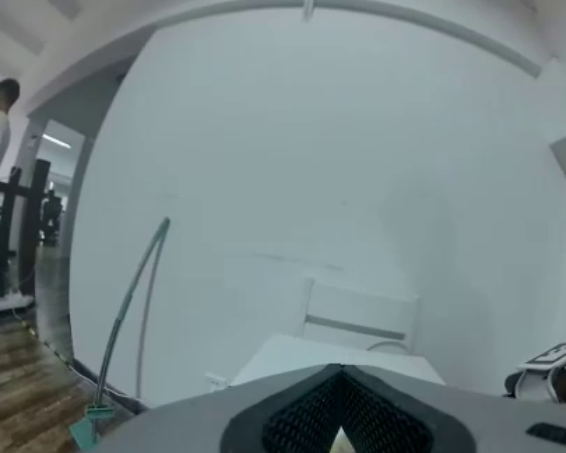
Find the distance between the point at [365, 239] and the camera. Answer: 58.7cm
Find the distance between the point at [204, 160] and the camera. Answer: 76.7cm
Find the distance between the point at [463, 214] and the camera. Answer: 52.2cm
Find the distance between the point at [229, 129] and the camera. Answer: 76.5cm
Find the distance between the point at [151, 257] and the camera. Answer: 74.9cm
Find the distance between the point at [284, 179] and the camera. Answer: 68.0cm
